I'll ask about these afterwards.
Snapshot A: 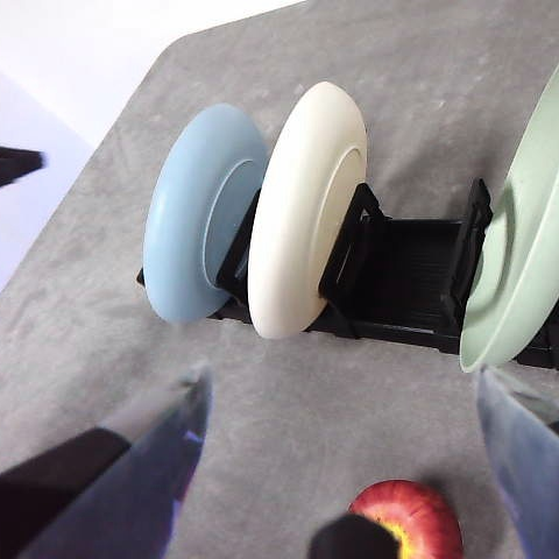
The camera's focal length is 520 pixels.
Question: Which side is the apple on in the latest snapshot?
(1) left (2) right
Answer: 2

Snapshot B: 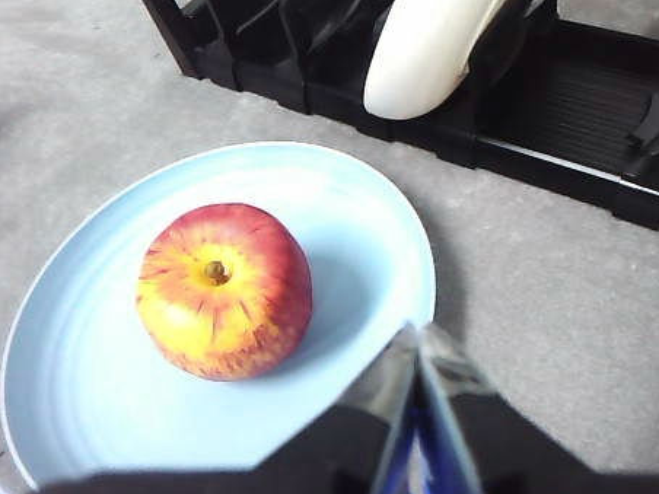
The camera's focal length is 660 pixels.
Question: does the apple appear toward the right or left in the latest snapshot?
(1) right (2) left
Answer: 2

